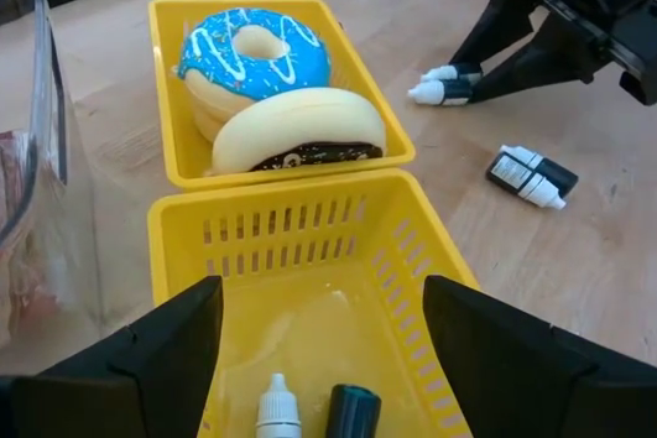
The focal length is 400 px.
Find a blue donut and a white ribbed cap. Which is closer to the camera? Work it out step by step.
Blue donut: at (255, 78), depth ≈ 19.7 cm
White ribbed cap: at (277, 411), depth ≈ 14.9 cm
Comparison: 14.9 < 19.7
Answer: white ribbed cap
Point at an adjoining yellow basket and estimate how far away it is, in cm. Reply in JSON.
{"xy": [176, 12], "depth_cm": 24.1}
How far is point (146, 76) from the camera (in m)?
0.29
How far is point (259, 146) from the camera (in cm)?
16.3
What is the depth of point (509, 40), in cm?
31.8
